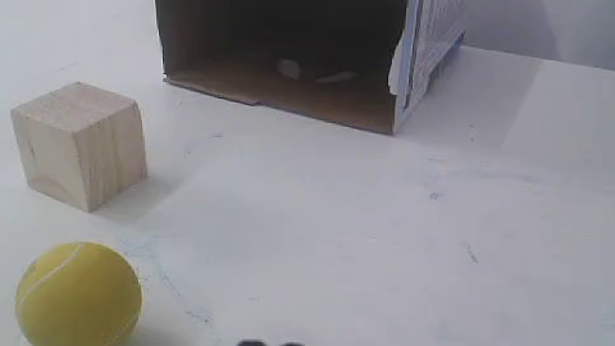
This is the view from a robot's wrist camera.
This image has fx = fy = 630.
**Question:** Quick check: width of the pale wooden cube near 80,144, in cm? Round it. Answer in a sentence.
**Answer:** The breadth of the pale wooden cube near 80,144 is about 9 centimetres.

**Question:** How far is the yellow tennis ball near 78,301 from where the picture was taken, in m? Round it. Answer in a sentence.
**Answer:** From the lens, the yellow tennis ball near 78,301 is about 0.30 metres away.

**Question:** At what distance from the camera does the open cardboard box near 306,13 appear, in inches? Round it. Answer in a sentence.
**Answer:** The range from the camera to the open cardboard box near 306,13 is 29 inches.

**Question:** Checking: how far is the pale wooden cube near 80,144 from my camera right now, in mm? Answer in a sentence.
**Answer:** Along the camera's viewing axis, the pale wooden cube near 80,144 is 416 millimetres out.

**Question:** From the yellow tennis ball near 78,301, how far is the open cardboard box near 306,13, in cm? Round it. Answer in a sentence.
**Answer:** The distance separating the yellow tennis ball near 78,301 and the open cardboard box near 306,13 is roughly 52 centimetres.

